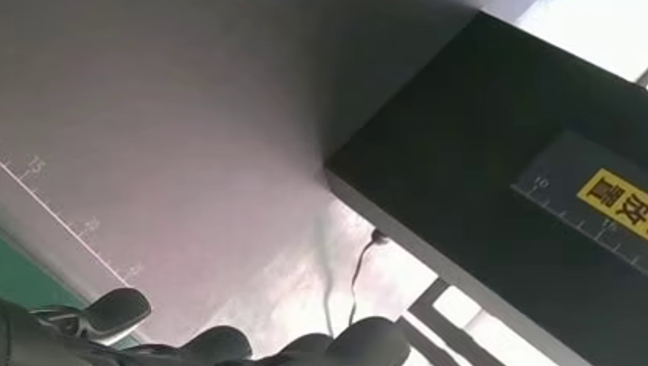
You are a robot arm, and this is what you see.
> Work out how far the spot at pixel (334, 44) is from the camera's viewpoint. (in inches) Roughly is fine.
Around 14 in.
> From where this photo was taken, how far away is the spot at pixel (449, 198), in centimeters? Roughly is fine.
41 cm.
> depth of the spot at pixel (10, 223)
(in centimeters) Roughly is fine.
Approximately 27 cm.
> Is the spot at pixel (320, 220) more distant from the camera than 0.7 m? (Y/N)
N
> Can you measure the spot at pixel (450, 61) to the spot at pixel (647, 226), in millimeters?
151 mm
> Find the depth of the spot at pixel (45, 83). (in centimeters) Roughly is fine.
Its depth is about 25 cm.
